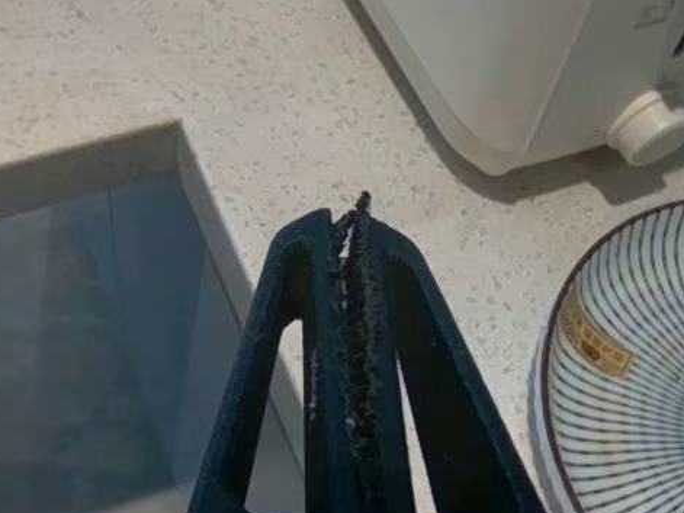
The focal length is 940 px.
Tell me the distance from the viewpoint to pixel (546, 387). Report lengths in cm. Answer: 33.8 cm
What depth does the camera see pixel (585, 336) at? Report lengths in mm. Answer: 366 mm
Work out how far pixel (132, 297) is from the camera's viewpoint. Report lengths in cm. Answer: 124.7 cm
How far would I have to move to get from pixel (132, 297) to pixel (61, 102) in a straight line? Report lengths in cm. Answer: 88.0 cm
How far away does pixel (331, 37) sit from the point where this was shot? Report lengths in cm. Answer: 43.3 cm
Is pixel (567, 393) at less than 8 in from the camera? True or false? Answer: False
